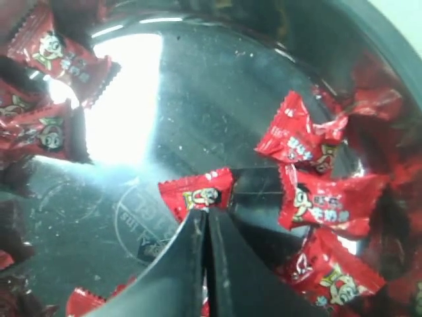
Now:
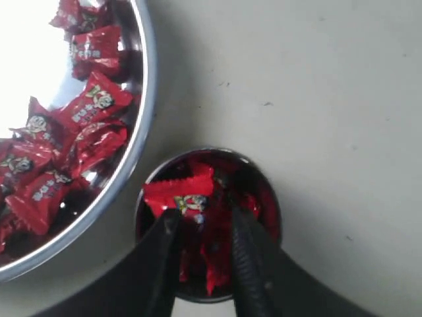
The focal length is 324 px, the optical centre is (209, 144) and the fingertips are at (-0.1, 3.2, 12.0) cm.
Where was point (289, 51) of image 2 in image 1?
out of view
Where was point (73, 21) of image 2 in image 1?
[305, 154]
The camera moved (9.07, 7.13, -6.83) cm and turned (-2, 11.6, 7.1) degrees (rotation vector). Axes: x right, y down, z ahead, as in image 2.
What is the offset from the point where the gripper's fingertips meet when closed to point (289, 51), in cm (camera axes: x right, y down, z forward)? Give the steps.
In image 1: out of view, so can't triangulate
Depth ≈ 22.7 cm
Right of the camera ≈ 5.5 cm
Down from the camera ≈ -6.4 cm
From the fingertips = (right, down, depth) − fingertips = (5.5, -6.4, 22.7) − (-0.1, 3.2, 12.0) = (5.6, -9.6, 10.7) cm
Between the fingers? no
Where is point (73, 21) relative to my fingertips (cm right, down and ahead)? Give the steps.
In image 1: (305, 154)
Lens distortion: small
Corrected for the turn = (305, 154) rotated by (2, -11.6, -7.1) degrees = (237, 135)
Parallax in x = 237 − 73 = 164 px
Pixels from centre = 237 − 209 = 28 px
Depth = (focal length × move right − pixels from centre × move ahead) / parallax = (324 × 9.07 − 28 × (-6.83)) / 164 = (2938.68 − (-191.24)) / 164 = 3129.92 / 164 = 19.1 cm
Right of the camera ≈ -7.9 cm
Down from the camera ≈ -7.1 cm
From the fingertips = (right, down, depth) − fingertips = (-7.9, -7.1, 19.1) − (-0.1, 3.2, 12.0) = (-7.8, -10.3, 7.1) cm
Between the fingers? no
